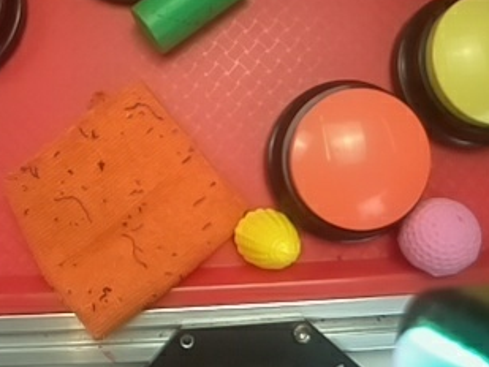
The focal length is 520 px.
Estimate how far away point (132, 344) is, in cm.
27.4
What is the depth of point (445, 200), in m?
0.262
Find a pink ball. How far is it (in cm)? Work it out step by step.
Pixel: (439, 234)
Edge pixels: (405, 218), (477, 254)
Size in pixels = sqrt((477 - 405)**2 + (254 - 218)**2) = 80 px
True size ~ 3.8 cm
Distance = focal length * true size / size in pixels = 520 * 3.8 / 80 = 24.7 cm
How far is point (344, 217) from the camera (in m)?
0.254
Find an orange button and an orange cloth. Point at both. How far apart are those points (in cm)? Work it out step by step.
Orange button: at (361, 147), depth ~ 25.3 cm
Orange cloth: at (122, 209), depth ~ 26.7 cm
Difference in the image plane ~ 12.2 cm
Depth difference = 26.7 - 25.3 = 1.4 cm
Total distance = sqrt(difference in the image plane**2 + depth difference**2) = sqrt(12.2**2 + 1.4**2) = 12.3 cm
